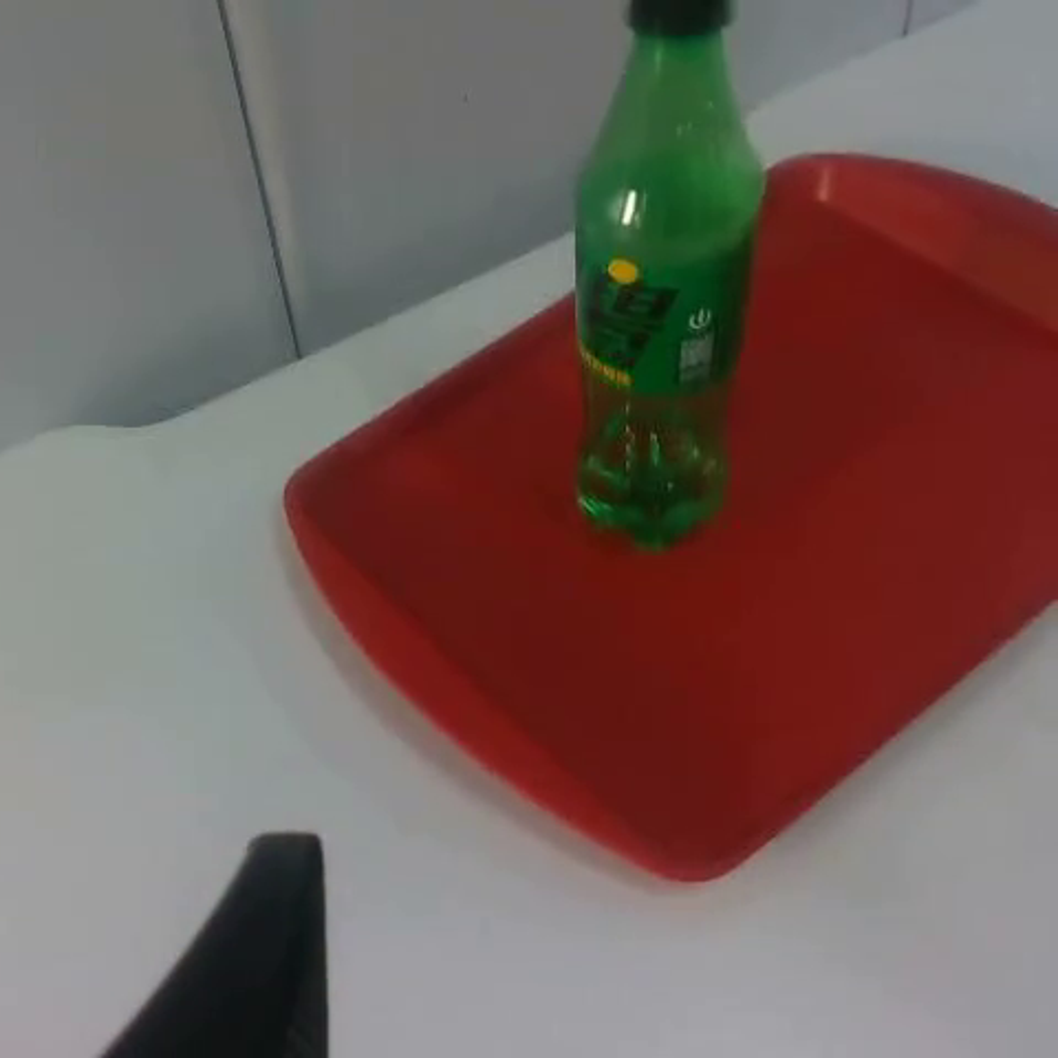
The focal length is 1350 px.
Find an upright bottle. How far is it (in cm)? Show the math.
Location: (664, 285)
Endpoints: (576, 260), (751, 282)
Size in the image = sqrt((751 - 576)**2 + (282 - 260)**2) = 176 px
Physical size ~ 6.0 cm
Distance = focal length * physical size / size in the image = 1350 * 6.0 / 176 = 46.0 cm
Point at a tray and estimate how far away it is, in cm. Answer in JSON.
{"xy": [884, 574], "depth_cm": 54.6}
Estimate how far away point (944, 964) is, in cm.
44.8
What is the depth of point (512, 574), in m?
0.568
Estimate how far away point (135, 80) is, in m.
0.566
